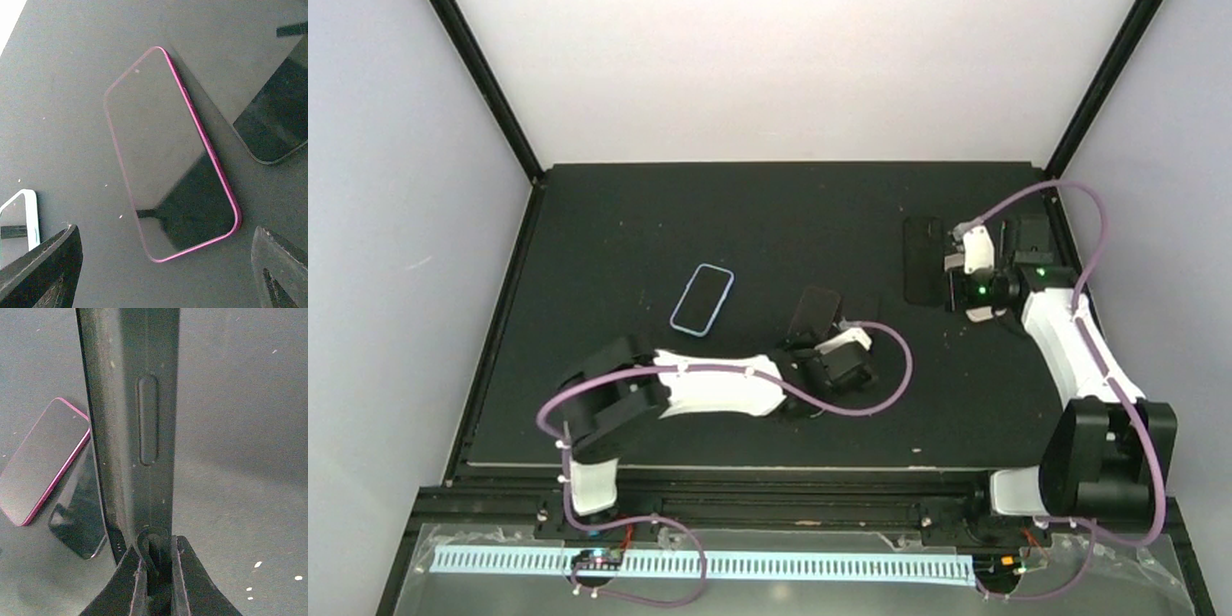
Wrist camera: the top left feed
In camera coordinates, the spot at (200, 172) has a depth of 6.1 inches.
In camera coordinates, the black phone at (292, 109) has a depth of 5.0 inches.
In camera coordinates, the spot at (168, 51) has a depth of 7.7 inches.
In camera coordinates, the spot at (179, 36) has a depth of 7.4 inches.
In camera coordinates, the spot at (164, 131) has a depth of 7.2 inches.
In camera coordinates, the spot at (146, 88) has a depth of 8.0 inches.
